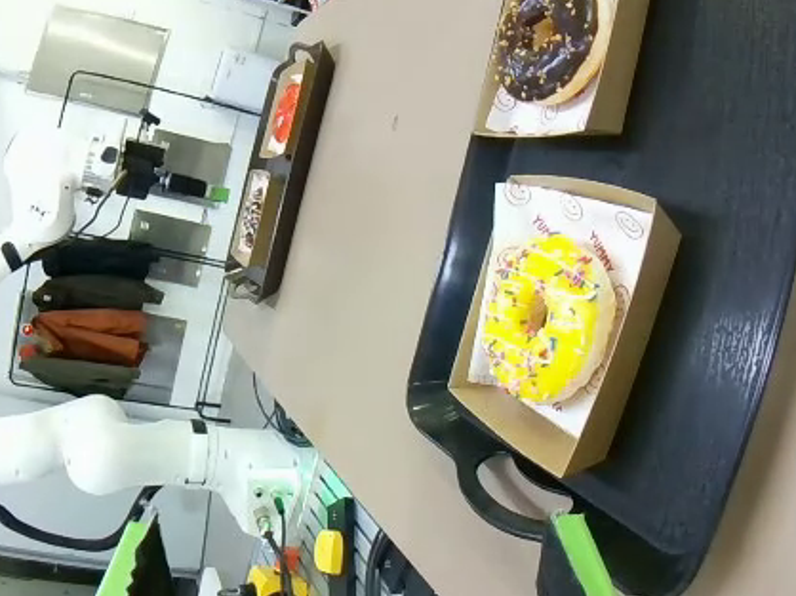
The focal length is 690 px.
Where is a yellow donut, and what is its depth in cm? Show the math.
Pixel: (551, 311)
Endpoints: (534, 402), (564, 237)
Apparent size = √((564 − 534)² + (402 − 237)²) = 168 px
True size ≈ 9.2 cm
Distance from the camera = focal length × true size ÷ apparent size = 690 × 9.2 ÷ 168 = 37.8 cm
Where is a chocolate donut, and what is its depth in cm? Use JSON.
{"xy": [551, 25], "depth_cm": 39.4}
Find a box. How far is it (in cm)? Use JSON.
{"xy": [562, 454], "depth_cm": 34.7}
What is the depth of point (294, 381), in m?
0.842
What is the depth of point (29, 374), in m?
4.162
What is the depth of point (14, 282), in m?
4.049
